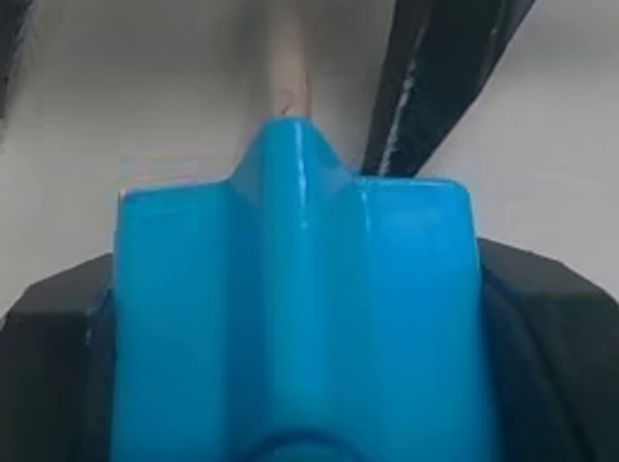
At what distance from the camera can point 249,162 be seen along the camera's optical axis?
0.082 meters

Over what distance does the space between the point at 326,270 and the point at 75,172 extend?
0.046 m

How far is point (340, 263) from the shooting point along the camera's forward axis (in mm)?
77

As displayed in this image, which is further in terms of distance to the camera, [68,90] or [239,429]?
[68,90]

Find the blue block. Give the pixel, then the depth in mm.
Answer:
[299,338], 71 mm

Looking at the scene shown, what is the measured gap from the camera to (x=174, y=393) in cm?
7.5

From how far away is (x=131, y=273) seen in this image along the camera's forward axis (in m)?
0.081

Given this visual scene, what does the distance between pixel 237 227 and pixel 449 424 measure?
0.076ft

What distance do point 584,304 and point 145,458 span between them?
0.117 feet

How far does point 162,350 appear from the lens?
0.077 metres

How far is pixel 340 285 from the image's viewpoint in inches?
3.00

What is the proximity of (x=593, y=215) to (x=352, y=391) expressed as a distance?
5.6 cm

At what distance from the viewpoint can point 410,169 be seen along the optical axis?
0.106 meters

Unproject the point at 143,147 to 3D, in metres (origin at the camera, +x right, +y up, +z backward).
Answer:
(-0.020, 0.010, -0.113)

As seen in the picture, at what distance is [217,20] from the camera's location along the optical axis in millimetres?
124

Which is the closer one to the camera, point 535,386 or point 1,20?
point 535,386

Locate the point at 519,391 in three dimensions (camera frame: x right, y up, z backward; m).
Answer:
(0.015, -0.012, -0.073)
